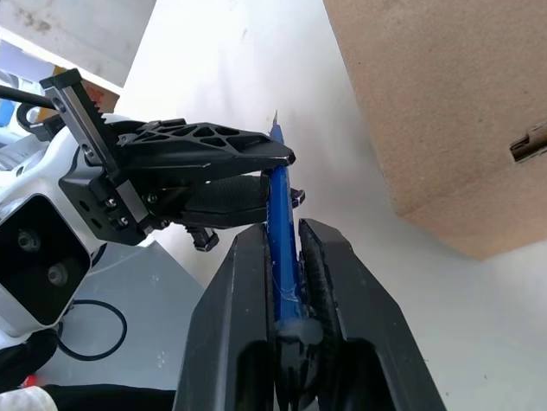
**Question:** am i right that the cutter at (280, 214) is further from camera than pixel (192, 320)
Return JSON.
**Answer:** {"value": true}

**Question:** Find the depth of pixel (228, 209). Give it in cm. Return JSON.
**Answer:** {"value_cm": 14}

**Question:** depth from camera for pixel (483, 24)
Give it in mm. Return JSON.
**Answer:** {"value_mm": 85}

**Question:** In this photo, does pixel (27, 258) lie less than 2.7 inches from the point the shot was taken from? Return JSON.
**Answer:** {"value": false}

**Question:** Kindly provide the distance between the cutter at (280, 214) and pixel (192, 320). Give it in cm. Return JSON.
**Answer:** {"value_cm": 4}

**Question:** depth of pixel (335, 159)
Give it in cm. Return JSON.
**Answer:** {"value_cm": 19}

